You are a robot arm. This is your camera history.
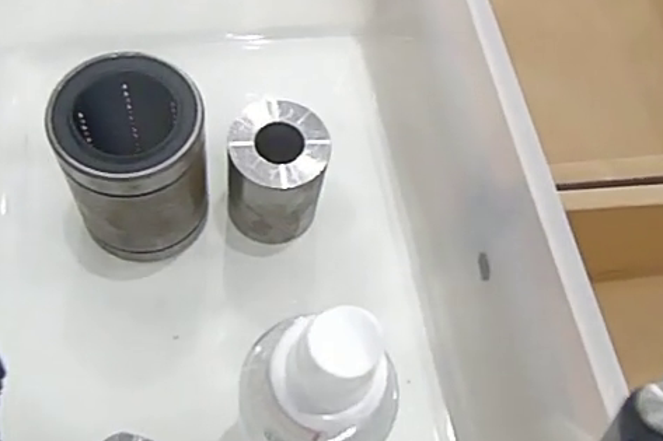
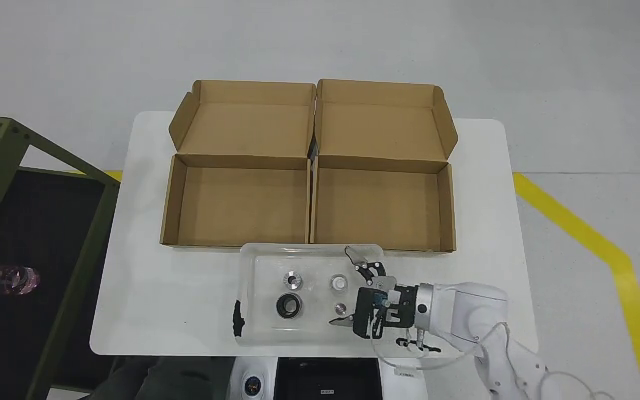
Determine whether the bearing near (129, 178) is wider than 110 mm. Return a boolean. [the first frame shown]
False
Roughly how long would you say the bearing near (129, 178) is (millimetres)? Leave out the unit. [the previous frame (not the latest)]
79
